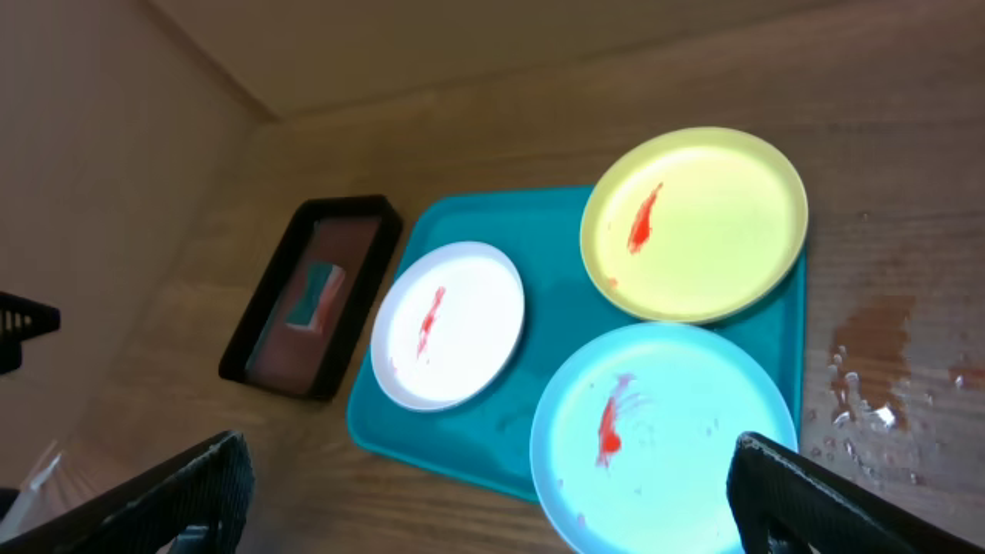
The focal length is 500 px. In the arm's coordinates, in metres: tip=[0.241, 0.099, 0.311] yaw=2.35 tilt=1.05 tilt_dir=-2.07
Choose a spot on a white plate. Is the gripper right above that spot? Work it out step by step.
White plate: pixel (450, 317)
Going straight down, the gripper lands at: (700, 546)
Gap right in the image ≈ -0.211 m
Gap up in the image ≈ 0.222 m
Image right, in the arm's axes = (cos(yaw), sin(yaw)) = (cos(2.35), sin(2.35)) = (-0.703, 0.711)
Image up, in the arm's axes = (-sin(yaw), cos(yaw)) = (-0.711, -0.703)
Move = gap right · image right + gap up · image up = -0.211 · (-0.703, 0.711) + 0.222 · (-0.711, -0.703) = (-0.010, -0.306) m
Goal = tip + move = (0.241, 0.099) + (-0.010, -0.306) = (0.231, -0.207) m
Distance to move = √((-0.010)² + (-0.306)²) = 0.306 m
Lined up (within 0.02 m)? 0.306 ≥ 0.02, so no
